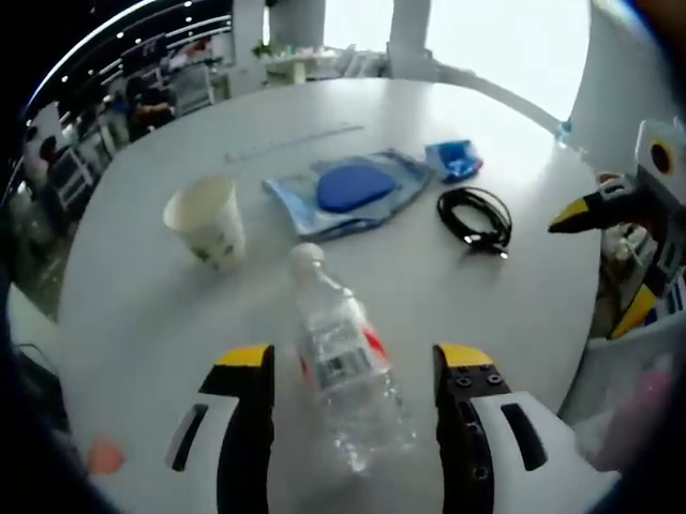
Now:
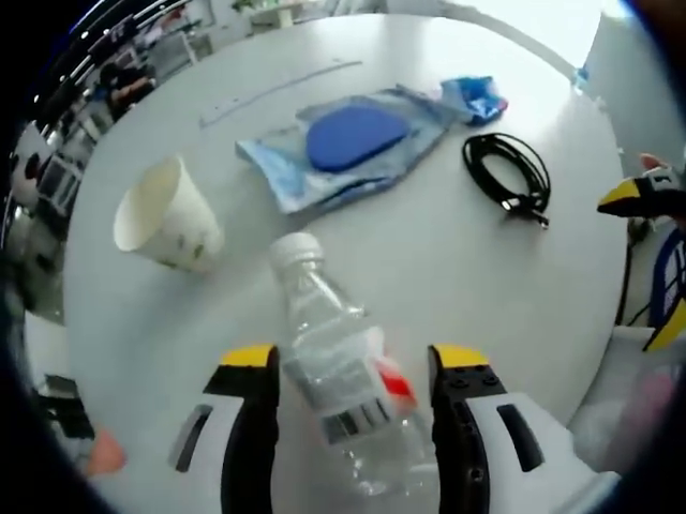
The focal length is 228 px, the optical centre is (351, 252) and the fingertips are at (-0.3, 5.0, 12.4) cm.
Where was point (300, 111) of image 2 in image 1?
[313, 164]
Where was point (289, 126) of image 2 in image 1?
[304, 174]
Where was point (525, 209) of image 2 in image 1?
[487, 244]
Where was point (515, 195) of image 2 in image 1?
[477, 233]
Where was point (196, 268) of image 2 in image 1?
[223, 264]
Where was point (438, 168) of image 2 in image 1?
[416, 215]
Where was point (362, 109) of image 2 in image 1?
[361, 167]
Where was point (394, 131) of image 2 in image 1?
[384, 185]
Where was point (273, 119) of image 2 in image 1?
[290, 167]
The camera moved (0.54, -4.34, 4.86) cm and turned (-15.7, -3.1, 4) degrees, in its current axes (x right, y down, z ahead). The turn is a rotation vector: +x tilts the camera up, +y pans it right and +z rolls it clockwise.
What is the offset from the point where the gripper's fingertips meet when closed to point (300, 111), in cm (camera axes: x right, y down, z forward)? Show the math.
Same point in image 1: (313, 164)
Lens distortion: too large to triangulate
Depth by eye: about 20.8 cm
Right of the camera: about -5.5 cm
Down from the camera: about -15.2 cm
Offset = (right, down, depth) - fingertips = (-5.5, -15.2, 20.8) - (-0.3, 5.0, 12.4) = (-5.2, -20.2, 8.4) cm
Between the fingers? no
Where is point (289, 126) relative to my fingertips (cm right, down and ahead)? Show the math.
Same point in image 1: (304, 174)
Lens distortion: too large to triangulate
Depth by eye: about 20.1 cm
Right of the camera: about -6.3 cm
Down from the camera: about -12.8 cm
Offset = (right, down, depth) - fingertips = (-6.3, -12.8, 20.1) - (-0.3, 5.0, 12.4) = (-6.0, -17.8, 7.7) cm
Between the fingers? no
